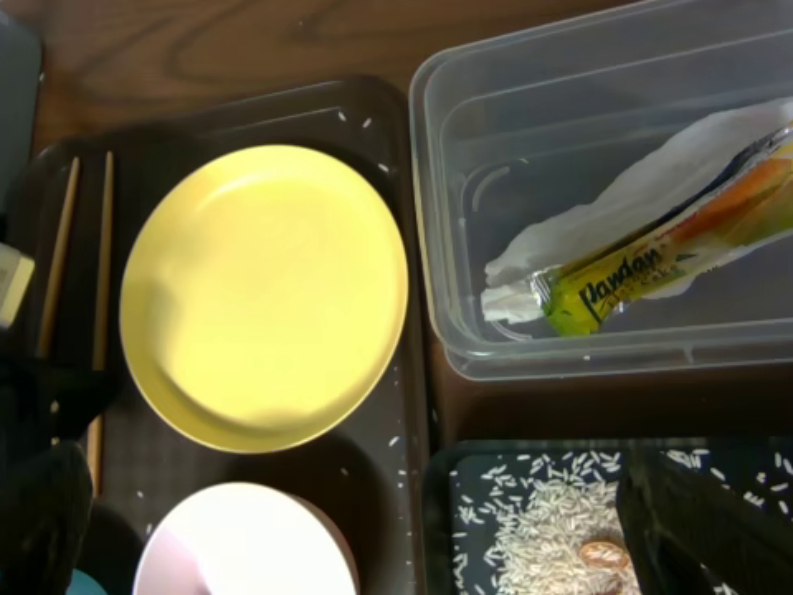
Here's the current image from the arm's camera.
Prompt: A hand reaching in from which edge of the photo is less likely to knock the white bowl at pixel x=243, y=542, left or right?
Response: Right

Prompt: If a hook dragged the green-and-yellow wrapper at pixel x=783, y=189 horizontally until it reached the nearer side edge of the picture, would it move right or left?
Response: Right

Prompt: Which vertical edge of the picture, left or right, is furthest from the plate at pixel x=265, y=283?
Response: Right

